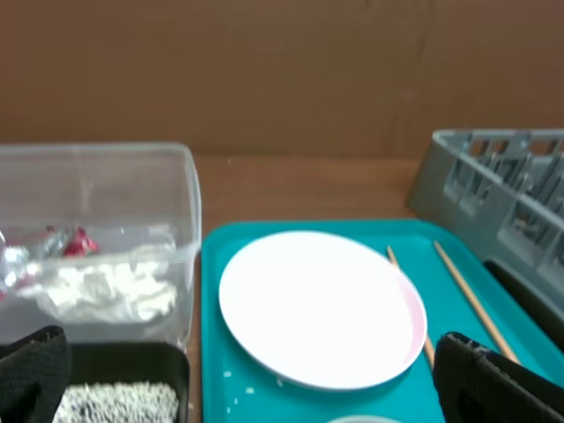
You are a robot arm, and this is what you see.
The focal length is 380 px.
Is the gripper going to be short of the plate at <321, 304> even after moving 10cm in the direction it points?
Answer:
yes
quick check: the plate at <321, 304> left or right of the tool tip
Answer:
right
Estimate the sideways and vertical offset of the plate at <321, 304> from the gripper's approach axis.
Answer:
6.4cm right and 16.5cm down
